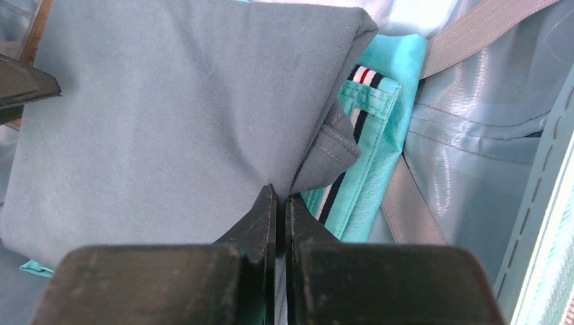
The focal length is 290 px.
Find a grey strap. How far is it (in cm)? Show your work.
Location: (413, 226)
Endpoints: (386, 218), (423, 199)
Size in the image = sqrt((423 - 386)^2 + (218 - 199)^2) = 42 px
Physical size: about 2.2 cm
Distance = focal length * physical size / size in the image = 290 * 2.2 / 42 = 15.2 cm
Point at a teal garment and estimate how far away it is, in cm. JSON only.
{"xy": [32, 267], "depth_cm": 23.0}
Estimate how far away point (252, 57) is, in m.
0.160
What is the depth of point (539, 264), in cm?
8.5
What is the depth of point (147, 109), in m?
0.187
